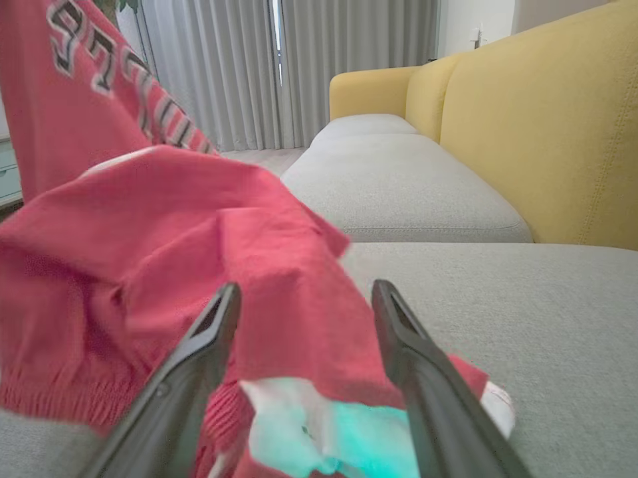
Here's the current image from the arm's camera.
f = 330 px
Operator: Distance from camera: which is greater, the point at <436, 269> or the yellow backrest at <573, 133>? Reply in plain English.
Robot: The yellow backrest at <573, 133> is deeper.
Operator: Which is the more distant of the point at <72, 158> and the garment at <141, 253>? Reply in plain English.
Robot: I think the point at <72, 158>.
Operator: Which one's further back, the point at <345, 48> or the point at <67, 376>? Reply in plain English.
Robot: The point at <345, 48>, it's more distant.
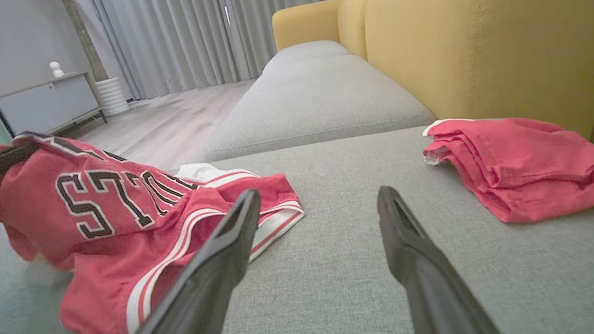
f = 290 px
Operator: Distance from camera: which is greater, the point at <445, 199> or the yellow backrest at <498, 26>? Reply in plain English.
Robot: The yellow backrest at <498, 26> is deeper.
Operator: Which is the more distant of the point at <95, 292> and the point at <540, 329>? Reply in plain English.
Robot: I think the point at <95, 292>.
Operator: Which one's further back, the point at <204, 102> or the point at <131, 72>? Reply in plain English.
Robot: The point at <131, 72>, it's more distant.
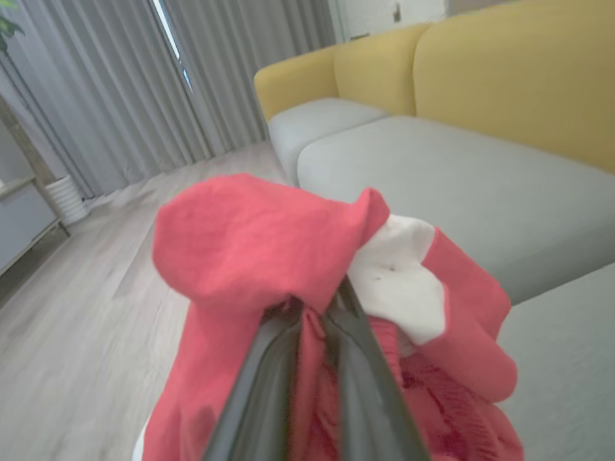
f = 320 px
Operator: Distance from camera: which is greater, the point at <101, 448> or the point at <430, 129>? Reply in plain English.
Robot: The point at <430, 129> is deeper.
Operator: Which is the more distant of the point at <417, 59> and the point at <254, 152>? Reply in plain English.
Robot: I think the point at <254, 152>.
Operator: Which one's further back, the point at <17, 126> or the point at <119, 26>? Reply in plain English.
Robot: The point at <119, 26>, it's more distant.
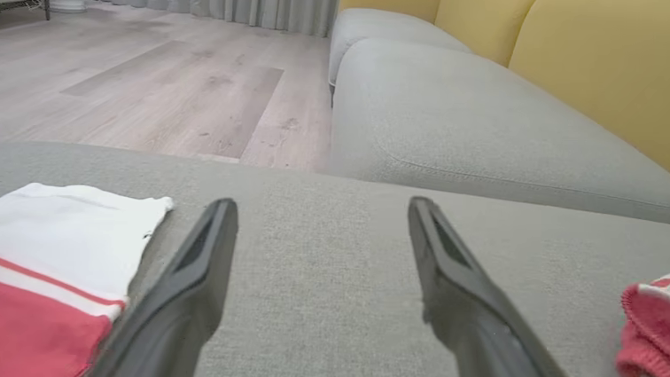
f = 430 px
Operator: Distance from camera: which is greater, the point at <518, 137> or the point at <355, 254>? Reply in plain English.
Robot: The point at <518, 137> is deeper.
Operator: Which is the more distant of the point at <221, 11> and the point at <419, 106>? Reply in plain English.
Robot: I think the point at <221, 11>.
Operator: Which one's further back, the point at <401, 48> or the point at <193, 184>? Reply in plain English.
Robot: The point at <401, 48>, it's more distant.
